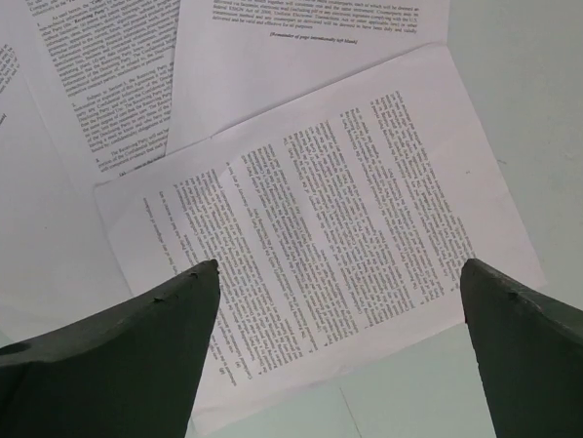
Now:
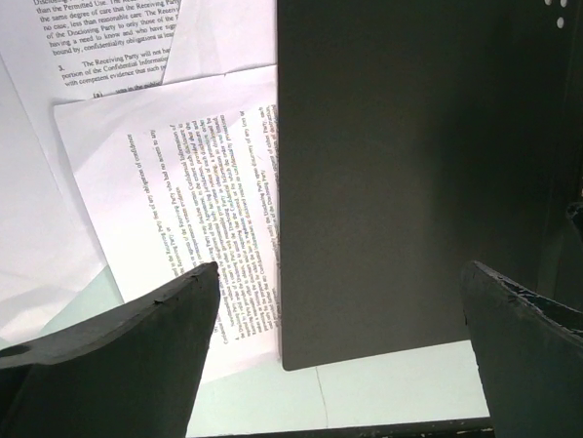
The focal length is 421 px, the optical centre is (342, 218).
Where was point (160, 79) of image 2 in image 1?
[163, 152]
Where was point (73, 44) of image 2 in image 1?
[104, 142]
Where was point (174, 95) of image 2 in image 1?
[174, 161]
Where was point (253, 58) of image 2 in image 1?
[228, 119]
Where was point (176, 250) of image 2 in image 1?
hidden
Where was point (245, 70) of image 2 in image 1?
[225, 130]
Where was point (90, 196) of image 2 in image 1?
[123, 253]
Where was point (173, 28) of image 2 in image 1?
[169, 113]
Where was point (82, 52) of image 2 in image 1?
[110, 145]
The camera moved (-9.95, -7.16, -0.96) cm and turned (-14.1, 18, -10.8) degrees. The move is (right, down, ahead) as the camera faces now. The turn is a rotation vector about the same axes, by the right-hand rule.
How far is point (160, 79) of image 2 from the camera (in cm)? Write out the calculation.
Same point in image 1: (163, 152)
Lens distortion: small
With the camera's turn undone = (163, 152) rotated by (14.1, -18, 10.8) degrees = (-19, -50)
Disparity in x = -19 - 160 = -179 px
Pixels from centre = -19 - 342 = -361 px
Depth = (focal length × move right - pixels from centre × move ahead) / disparity = (421 × (-9.95) - (-361) × (-0.96)) / (-179) = (-4188.95 - 346.56) / (-179) = -4535.51 / (-179) = 25.3 cm
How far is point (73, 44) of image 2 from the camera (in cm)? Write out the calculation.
Same point in image 1: (104, 142)
Lens distortion: small
With the camera's turn undone = (104, 142) rotated by (14.1, -18, 10.8) degrees = (-121, -96)
Disparity in x = -121 - 73 = -194 px
Pixels from centre = -121 - 342 = -463 px
Depth = (focal length × move right - pixels from centre × move ahead) / disparity = (421 × (-9.95) - (-463) × (-0.96)) / (-194) = (-4188.95 - 444.48) / (-194) = -4633.43 / (-194) = 23.9 cm
